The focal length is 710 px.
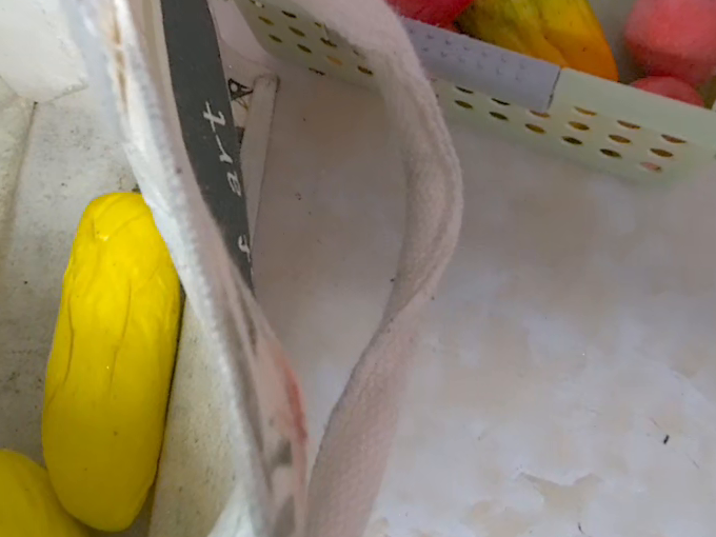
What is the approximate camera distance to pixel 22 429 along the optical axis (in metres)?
0.295

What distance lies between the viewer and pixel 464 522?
0.934 feet

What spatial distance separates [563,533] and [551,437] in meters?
0.032

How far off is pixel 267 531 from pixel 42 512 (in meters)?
0.221

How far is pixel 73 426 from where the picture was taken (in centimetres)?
26.6

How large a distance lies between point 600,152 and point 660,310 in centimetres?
6.2

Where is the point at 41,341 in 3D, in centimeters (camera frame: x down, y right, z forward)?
(2.9, -14.0, 30.1)

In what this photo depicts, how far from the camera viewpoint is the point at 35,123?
0.981ft

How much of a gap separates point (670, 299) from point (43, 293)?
0.854 ft

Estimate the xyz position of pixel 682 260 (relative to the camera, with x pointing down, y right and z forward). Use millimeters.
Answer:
(-5, 126, 294)

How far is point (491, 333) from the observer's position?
296 mm

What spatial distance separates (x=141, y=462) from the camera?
27.3 centimetres

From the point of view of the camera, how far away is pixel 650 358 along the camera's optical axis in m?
0.288

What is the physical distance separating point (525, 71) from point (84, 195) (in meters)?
0.197

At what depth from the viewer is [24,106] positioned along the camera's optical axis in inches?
11.59

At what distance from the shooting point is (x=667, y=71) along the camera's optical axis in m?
0.280

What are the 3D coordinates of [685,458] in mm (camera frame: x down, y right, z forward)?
(63, 118, 281)
